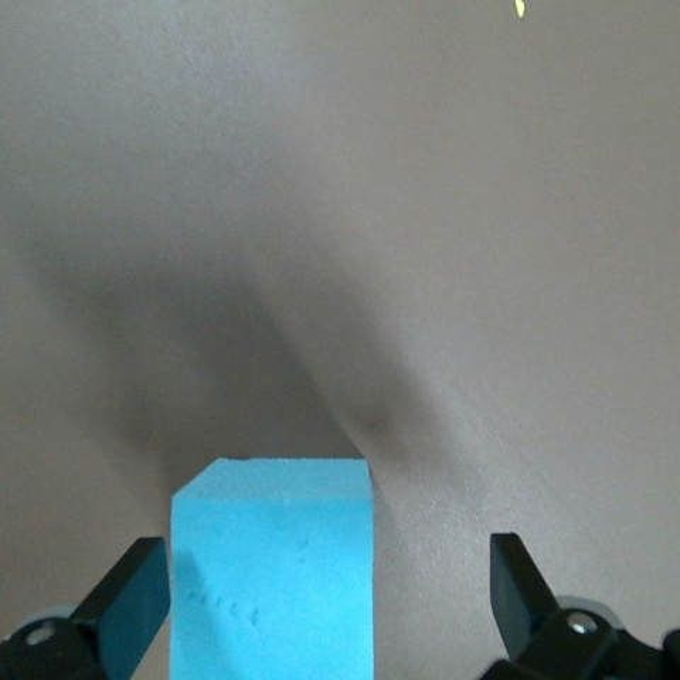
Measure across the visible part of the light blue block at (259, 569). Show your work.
Real span ≈ 5.5 cm
Edges: (173, 569), (371, 569)
Span in the image = 371 - 173 = 198 px
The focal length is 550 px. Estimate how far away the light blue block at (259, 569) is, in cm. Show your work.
Depth = focal length × real span / span in the image = 550 × 5.5 / 198 = 15.3 cm
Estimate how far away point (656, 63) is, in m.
0.224
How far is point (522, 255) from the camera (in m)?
0.219
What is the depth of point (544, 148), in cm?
22.1
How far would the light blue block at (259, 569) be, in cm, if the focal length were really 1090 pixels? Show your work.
Depth = focal length × real span / span in the image = 1090 × 5.5 / 198 = 30.3 cm
